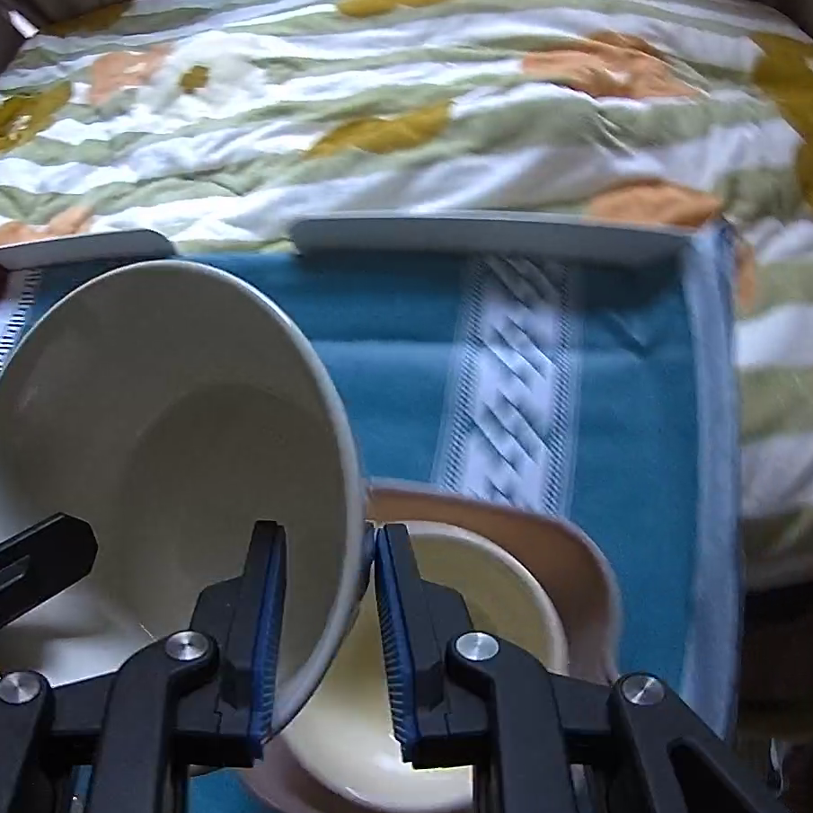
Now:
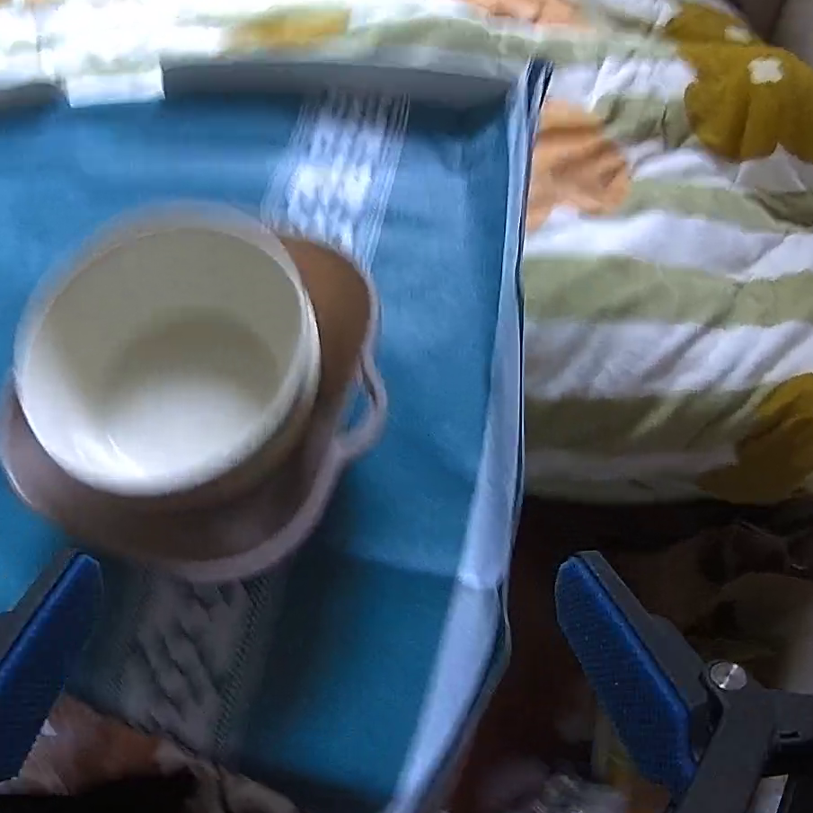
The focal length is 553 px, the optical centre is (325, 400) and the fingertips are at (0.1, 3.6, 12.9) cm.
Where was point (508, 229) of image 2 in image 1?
[705, 432]
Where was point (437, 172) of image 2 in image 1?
[618, 356]
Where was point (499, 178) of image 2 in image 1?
[685, 361]
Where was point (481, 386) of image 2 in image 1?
[683, 607]
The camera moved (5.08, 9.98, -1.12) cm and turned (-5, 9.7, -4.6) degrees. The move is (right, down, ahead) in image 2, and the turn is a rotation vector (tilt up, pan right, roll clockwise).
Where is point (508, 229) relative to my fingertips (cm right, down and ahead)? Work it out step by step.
Match in image 1: (705, 432)
Lens distortion: too large to triangulate
Estimated depth ≈ 25.5 cm
Right of the camera ≈ 9.1 cm
Down from the camera ≈ -8.5 cm
Offset = (right, down, depth) - fingertips = (9.1, -8.5, 25.5) - (0.1, 3.6, 12.9) = (9.0, -12.1, 12.6) cm
Between the fingers? no
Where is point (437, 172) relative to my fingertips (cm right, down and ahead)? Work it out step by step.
Match in image 1: (618, 356)
Lens distortion: too large to triangulate
Estimated depth ≈ 30.6 cm
Right of the camera ≈ 6.7 cm
Down from the camera ≈ -13.6 cm
Offset = (right, down, depth) - fingertips = (6.7, -13.6, 30.6) - (0.1, 3.6, 12.9) = (6.6, -17.2, 17.7) cm
Between the fingers? no
